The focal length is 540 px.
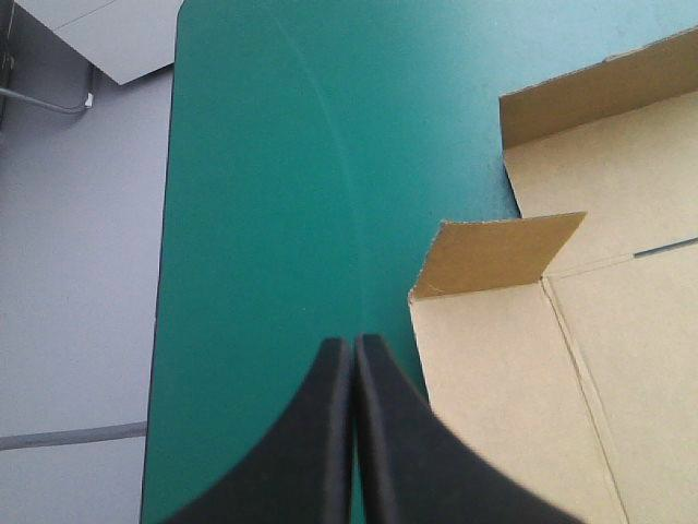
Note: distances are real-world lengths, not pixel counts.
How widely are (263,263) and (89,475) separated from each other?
1.089 m

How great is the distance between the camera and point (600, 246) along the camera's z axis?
1.204 ft

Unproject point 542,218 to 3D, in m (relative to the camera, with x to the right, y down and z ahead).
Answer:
(0.104, -0.008, 0.285)

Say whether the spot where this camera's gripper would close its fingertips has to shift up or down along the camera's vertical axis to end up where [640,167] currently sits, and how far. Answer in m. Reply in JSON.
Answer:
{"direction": "up", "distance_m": 0.077}

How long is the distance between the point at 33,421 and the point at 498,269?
141.2cm

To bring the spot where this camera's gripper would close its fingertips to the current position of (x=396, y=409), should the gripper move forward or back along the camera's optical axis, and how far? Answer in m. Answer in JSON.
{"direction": "back", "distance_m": 0.035}

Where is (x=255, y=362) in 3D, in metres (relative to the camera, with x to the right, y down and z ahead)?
(-0.070, 0.102, 0.427)

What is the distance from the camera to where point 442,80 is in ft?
1.468

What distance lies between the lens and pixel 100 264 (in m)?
1.423

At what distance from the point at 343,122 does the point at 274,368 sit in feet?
0.701

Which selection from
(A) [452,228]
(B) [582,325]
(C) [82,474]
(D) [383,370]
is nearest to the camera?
(D) [383,370]

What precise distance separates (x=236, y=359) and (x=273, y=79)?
25.9 cm

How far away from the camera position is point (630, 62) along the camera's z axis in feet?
1.088

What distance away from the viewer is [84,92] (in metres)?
1.632

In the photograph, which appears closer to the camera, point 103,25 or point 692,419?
point 692,419

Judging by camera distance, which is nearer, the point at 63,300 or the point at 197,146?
the point at 197,146

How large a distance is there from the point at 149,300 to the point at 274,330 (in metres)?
1.000

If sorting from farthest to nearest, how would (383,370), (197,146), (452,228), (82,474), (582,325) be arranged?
(82,474) → (197,146) → (582,325) → (452,228) → (383,370)

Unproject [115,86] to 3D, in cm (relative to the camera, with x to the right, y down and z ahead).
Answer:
(-67.7, -43.7, 160.5)

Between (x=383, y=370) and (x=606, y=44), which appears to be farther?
(x=606, y=44)

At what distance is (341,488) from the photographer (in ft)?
0.220

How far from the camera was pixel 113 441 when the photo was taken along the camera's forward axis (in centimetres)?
125.6

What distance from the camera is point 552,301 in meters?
0.364

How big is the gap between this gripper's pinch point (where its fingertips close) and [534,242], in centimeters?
22.0

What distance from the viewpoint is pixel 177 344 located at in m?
0.457

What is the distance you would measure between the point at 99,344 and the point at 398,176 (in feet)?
3.835

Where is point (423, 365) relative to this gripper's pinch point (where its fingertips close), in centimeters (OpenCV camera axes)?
(5.0, 5.3, 23.1)
